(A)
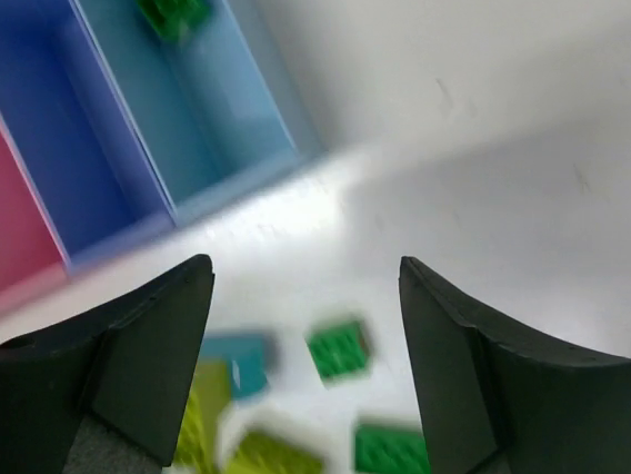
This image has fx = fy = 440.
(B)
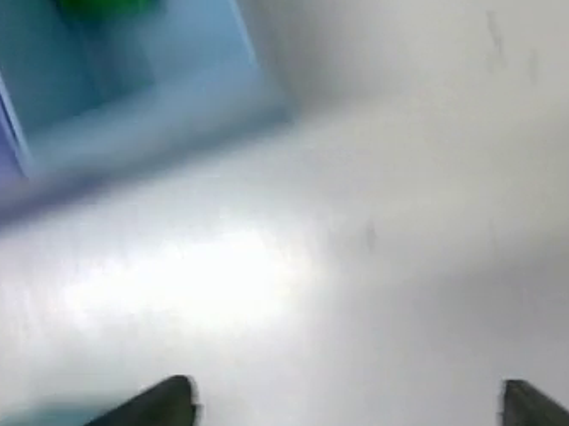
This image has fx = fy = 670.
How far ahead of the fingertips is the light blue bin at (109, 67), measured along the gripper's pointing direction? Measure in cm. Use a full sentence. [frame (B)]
The forward distance from the fingertips along the approach axis to the light blue bin at (109, 67) is 15.2 centimetres.

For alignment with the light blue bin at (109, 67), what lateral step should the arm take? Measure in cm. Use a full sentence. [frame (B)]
Lining my fingers up with the light blue bin at (109, 67) takes a sideways move of 9.5 centimetres left.

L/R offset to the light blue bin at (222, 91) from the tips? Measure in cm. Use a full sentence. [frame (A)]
Seen from the wrist camera, the light blue bin at (222, 91) is offset from the fingertips by 5.9 centimetres left.

